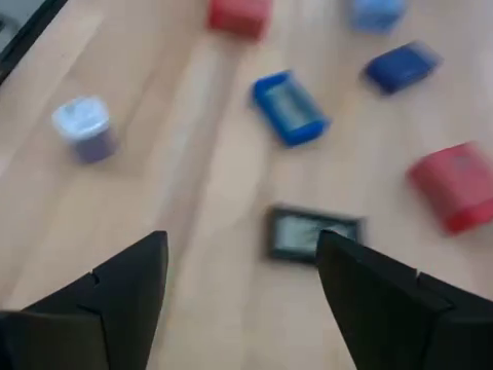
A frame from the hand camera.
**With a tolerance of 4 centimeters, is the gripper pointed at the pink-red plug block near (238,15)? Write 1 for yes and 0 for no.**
0

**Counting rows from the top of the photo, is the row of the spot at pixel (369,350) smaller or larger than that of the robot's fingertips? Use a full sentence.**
The row number is larger for the spot at pixel (369,350).

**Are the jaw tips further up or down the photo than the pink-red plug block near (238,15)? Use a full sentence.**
The jaw tips are further down in the photo.

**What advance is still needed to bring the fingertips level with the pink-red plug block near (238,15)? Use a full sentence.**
For the fingertips to be even with the pink-red plug block near (238,15), the arm must advance 242 millimeters.

